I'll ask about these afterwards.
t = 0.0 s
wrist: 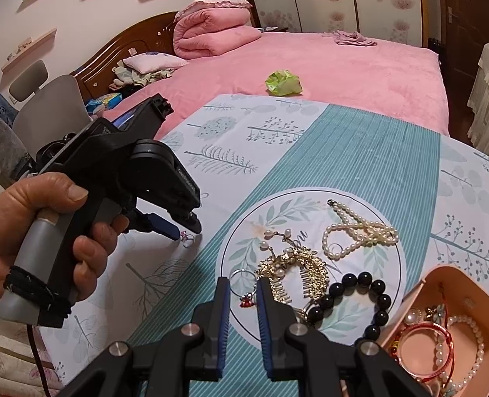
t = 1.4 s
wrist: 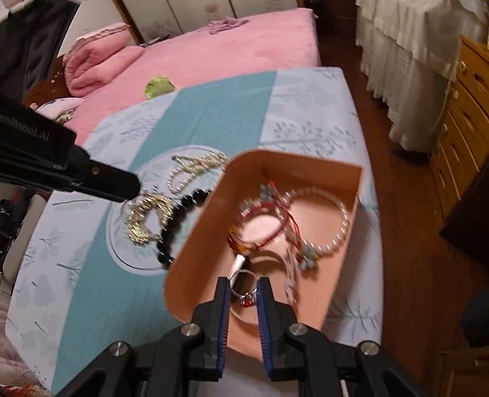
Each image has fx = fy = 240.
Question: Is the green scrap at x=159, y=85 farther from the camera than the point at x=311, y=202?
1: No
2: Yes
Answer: 2: Yes

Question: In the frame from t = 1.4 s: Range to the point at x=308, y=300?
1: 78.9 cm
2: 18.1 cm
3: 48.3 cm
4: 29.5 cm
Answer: 2: 18.1 cm

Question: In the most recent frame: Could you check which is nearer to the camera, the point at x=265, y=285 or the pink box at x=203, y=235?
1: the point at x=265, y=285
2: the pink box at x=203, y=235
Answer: 1: the point at x=265, y=285

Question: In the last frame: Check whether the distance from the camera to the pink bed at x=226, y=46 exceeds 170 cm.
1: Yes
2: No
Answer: 2: No

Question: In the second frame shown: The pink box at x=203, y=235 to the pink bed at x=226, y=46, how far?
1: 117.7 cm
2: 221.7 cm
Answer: 1: 117.7 cm

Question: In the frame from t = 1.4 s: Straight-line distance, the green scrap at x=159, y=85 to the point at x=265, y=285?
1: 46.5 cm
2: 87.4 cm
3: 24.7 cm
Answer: 2: 87.4 cm

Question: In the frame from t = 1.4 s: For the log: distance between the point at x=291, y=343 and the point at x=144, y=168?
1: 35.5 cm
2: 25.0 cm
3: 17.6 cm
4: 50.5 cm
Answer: 1: 35.5 cm

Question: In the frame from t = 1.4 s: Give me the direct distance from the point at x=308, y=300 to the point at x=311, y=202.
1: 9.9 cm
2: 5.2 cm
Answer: 1: 9.9 cm

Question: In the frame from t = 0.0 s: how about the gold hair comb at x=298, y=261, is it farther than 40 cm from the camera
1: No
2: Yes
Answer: 1: No

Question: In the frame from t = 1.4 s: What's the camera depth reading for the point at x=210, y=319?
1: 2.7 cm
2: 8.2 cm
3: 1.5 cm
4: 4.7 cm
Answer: 2: 8.2 cm

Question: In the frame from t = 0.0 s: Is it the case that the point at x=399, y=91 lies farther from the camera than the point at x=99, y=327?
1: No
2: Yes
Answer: 2: Yes

